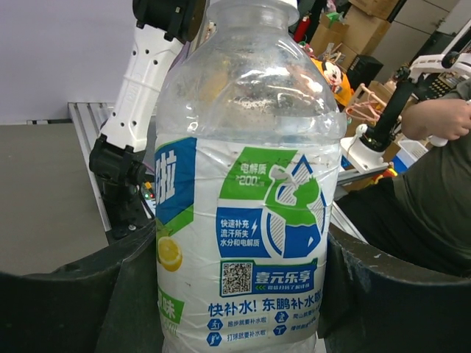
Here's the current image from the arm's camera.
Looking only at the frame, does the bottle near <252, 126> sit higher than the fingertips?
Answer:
yes
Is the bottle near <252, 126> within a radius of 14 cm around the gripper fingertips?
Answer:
yes
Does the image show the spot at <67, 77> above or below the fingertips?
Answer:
above
